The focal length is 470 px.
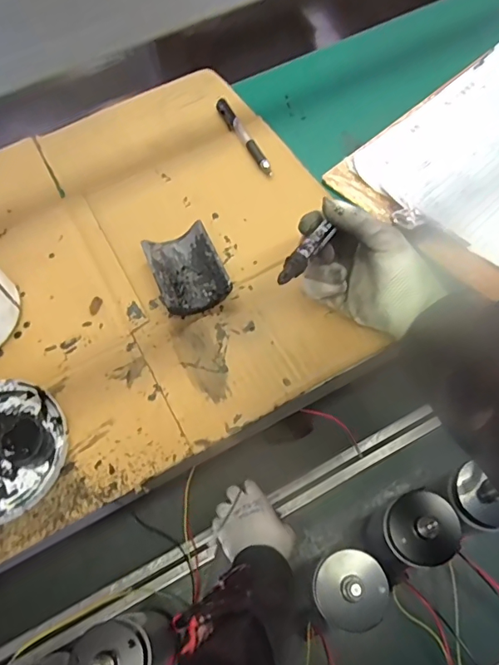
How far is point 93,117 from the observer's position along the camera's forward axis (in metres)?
0.614

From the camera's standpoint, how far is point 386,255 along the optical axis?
1.290ft

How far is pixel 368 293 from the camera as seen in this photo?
1.365 ft

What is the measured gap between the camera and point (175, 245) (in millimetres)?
483

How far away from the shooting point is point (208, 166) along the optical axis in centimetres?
54.7

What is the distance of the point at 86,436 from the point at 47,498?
55 mm

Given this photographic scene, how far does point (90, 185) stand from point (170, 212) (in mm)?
109

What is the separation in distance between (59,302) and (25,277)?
0.052 meters

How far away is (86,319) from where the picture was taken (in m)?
0.457

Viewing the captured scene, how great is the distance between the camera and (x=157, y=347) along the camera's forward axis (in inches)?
17.32

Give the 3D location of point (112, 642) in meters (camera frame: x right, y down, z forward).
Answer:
(-0.146, 0.330, 0.505)

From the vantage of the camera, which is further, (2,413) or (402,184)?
(402,184)

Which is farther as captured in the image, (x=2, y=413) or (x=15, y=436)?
(x=2, y=413)

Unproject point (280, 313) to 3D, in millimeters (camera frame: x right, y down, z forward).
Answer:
(29, -18, 447)

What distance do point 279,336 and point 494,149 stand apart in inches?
13.29

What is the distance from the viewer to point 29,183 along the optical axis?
1.805ft

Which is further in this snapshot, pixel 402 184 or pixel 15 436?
pixel 402 184

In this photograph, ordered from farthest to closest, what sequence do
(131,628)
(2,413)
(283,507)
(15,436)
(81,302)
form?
(283,507)
(131,628)
(81,302)
(2,413)
(15,436)

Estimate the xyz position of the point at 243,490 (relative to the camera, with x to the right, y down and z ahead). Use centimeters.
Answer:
(-0.9, 22.8, 68.2)

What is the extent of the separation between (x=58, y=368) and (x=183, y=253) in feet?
0.532

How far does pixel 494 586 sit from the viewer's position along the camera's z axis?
63.3cm

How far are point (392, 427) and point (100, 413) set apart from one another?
53.6cm

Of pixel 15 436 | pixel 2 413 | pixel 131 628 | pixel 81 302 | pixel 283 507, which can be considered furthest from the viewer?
pixel 283 507
